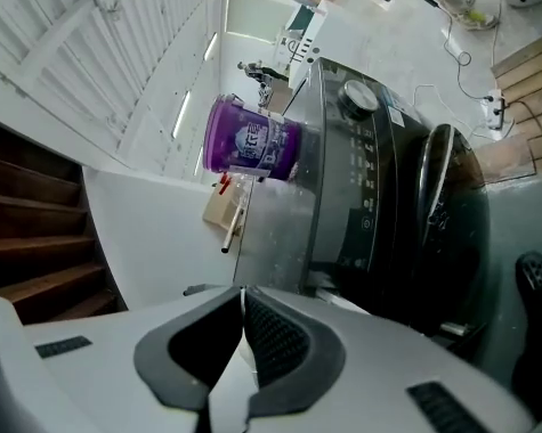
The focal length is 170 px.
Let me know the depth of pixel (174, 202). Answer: Maybe 1466 mm.
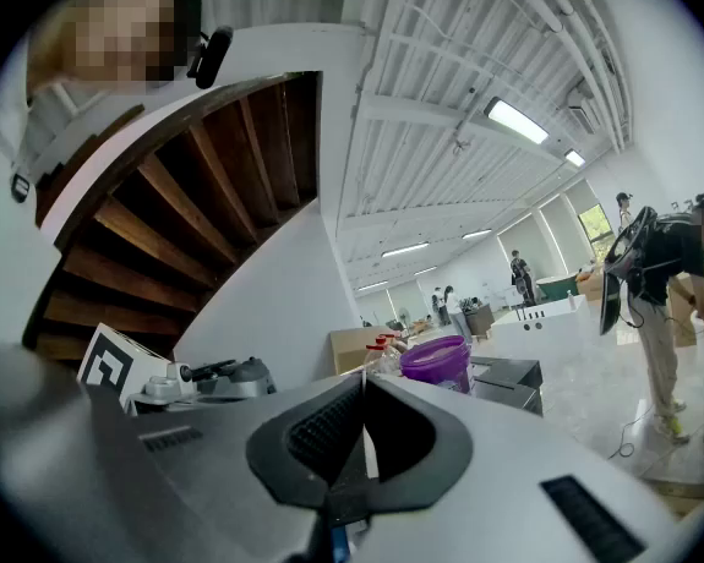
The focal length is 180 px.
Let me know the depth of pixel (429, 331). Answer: Maybe 4942 mm.
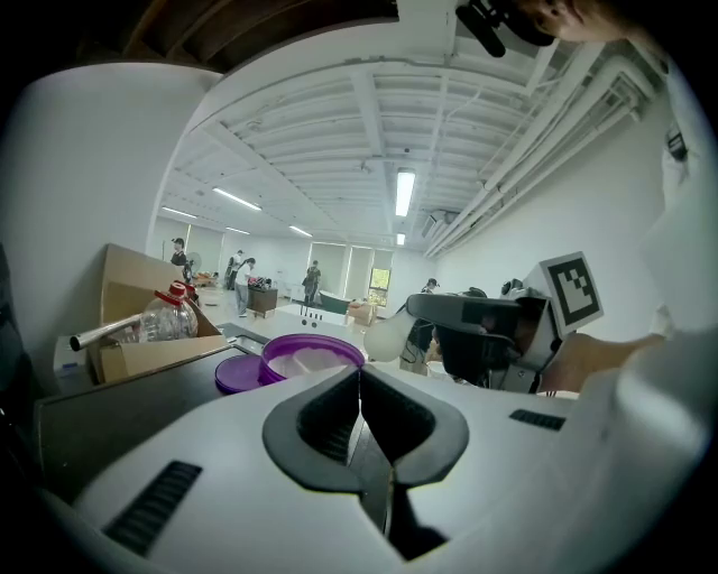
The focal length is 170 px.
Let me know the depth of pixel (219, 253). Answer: Maybe 4289 mm.
